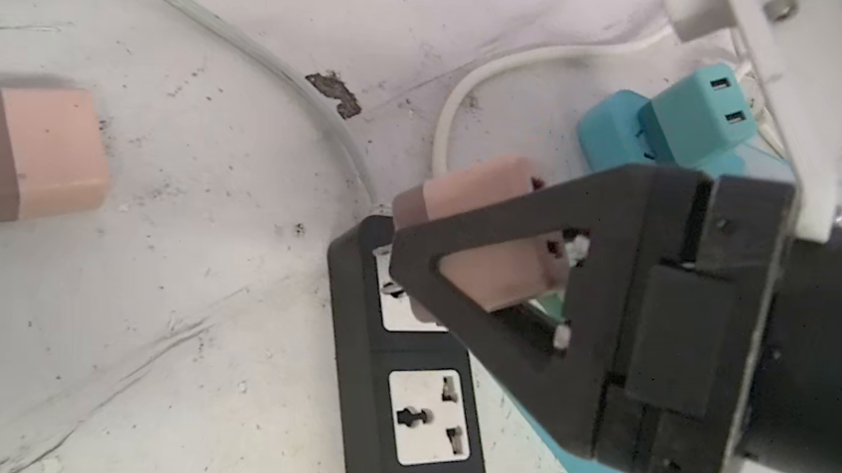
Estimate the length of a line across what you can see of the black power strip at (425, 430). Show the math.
Actual size ≈ 5.5 cm
Edge pixels: (344, 438), (477, 426)
Apparent size = √((477 - 344)² + (438 - 426)²) = 134 px
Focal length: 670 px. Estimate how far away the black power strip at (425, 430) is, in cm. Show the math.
Distance from the camera = focal length × actual size / apparent size = 670 × 5.5 / 134 = 27.5 cm
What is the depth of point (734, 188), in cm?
13.1
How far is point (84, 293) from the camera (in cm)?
25.9
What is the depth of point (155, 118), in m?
0.293
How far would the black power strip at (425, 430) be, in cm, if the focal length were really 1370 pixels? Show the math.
Distance from the camera = focal length × actual size / apparent size = 1370 × 5.5 / 134 = 56.2 cm
